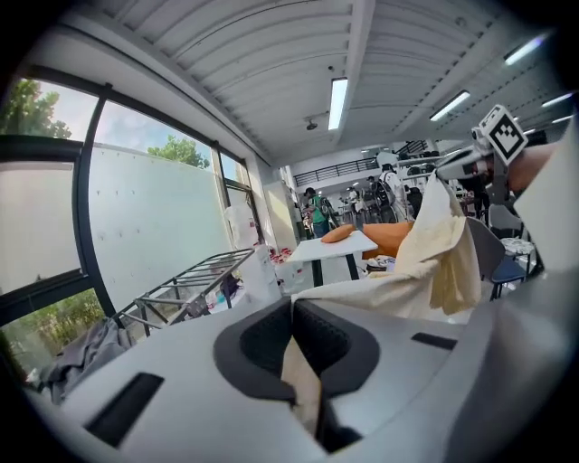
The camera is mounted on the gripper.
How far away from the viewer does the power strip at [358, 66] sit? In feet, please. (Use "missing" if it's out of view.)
missing
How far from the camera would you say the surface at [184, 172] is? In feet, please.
4.1 ft.
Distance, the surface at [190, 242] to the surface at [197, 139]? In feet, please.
4.7 ft.
